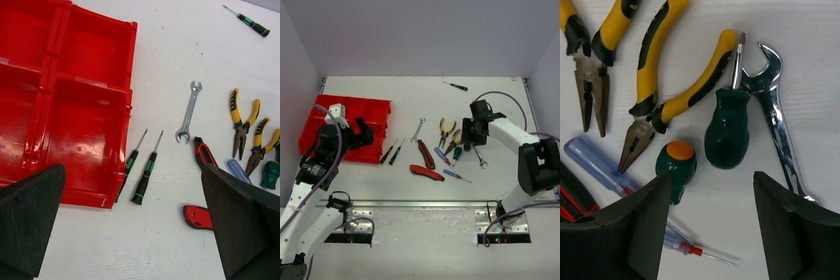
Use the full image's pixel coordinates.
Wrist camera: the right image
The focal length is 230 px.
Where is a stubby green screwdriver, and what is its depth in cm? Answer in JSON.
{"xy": [726, 131], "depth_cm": 16.2}
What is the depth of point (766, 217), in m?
0.111
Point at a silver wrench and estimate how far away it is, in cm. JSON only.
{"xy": [778, 116], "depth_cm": 17.7}
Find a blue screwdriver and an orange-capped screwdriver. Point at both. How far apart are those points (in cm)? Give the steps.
Blue screwdriver: at (595, 160), depth ≈ 20.9 cm
Orange-capped screwdriver: at (675, 166), depth ≈ 17.9 cm
Offset in the image plane ≈ 7.9 cm
Depth offset = 20.9 - 17.9 = 3.0 cm
Total distance = sqrt(offset in the image plane^2 + depth offset^2) = sqrt(7.9^2 + 3.0^2) = 8.5 cm
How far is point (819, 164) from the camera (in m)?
0.195
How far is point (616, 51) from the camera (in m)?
0.171
